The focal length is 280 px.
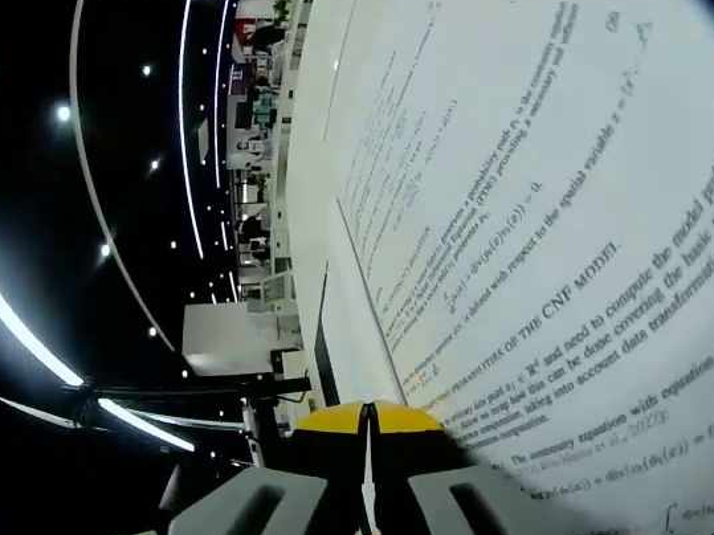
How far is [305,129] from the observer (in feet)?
1.543

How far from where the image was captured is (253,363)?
4.149 meters

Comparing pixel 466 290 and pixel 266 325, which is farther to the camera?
pixel 266 325

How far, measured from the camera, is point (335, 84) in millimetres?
249

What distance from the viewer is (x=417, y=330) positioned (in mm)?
99

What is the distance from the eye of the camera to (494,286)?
0.063 m

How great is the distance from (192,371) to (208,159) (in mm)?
4368

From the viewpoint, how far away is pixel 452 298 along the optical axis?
0.079 metres

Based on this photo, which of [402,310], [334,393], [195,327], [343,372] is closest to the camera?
[402,310]

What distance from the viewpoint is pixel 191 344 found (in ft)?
12.763

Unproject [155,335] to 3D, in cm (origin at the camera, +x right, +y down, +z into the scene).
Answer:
(-298.8, 96.0, 326.5)

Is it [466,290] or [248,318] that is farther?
[248,318]

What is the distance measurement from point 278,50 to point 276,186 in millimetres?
1504

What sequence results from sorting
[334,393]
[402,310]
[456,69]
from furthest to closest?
1. [334,393]
2. [402,310]
3. [456,69]

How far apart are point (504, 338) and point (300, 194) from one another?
0.536 meters

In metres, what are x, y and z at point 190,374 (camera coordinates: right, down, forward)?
(-3.001, 1.859, 4.092)

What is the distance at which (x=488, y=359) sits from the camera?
0.064 m

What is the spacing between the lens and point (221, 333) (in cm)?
405.5

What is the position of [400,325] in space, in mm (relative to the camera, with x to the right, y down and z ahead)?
(18, 24, 112)

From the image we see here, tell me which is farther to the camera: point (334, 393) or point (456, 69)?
point (334, 393)

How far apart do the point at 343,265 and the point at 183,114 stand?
539.5 cm

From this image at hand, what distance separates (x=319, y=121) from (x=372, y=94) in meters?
0.224

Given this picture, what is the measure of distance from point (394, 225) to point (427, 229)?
26 millimetres
